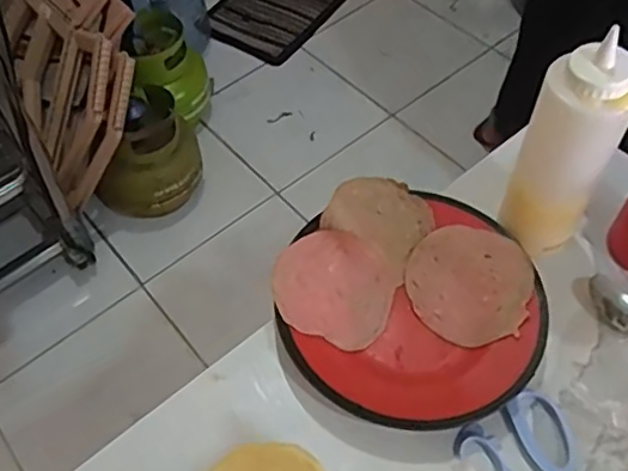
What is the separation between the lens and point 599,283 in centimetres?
58.3

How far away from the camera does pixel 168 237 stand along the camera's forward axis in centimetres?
166.3

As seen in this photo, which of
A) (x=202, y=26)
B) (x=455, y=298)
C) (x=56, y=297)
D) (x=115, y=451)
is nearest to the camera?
(x=115, y=451)

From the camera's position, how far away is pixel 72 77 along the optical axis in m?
1.433

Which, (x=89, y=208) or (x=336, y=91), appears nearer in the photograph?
(x=89, y=208)

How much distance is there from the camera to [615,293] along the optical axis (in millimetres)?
576

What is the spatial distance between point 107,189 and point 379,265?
1160mm

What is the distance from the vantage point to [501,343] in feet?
1.796

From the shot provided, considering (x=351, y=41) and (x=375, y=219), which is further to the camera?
(x=351, y=41)

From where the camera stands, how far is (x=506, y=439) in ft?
1.714

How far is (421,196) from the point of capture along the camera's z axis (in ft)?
2.036

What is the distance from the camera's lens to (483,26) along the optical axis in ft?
6.706

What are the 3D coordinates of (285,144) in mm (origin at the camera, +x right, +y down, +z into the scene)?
(-79, -251, 1830)

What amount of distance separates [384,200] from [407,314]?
0.351 feet

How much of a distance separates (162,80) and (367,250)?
1.221 meters

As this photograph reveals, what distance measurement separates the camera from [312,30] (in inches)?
80.29

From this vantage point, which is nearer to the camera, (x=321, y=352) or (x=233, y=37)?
(x=321, y=352)

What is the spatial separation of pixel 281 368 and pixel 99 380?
0.992 metres

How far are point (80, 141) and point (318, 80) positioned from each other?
0.742 metres

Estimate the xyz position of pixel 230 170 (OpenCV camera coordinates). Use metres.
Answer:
(-0.224, -0.174, 1.779)

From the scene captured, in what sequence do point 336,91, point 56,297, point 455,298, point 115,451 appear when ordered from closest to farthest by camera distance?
point 115,451, point 455,298, point 56,297, point 336,91

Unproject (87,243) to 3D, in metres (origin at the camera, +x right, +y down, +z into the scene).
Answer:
(-0.519, 0.018, 1.523)

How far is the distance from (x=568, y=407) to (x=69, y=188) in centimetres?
124.1
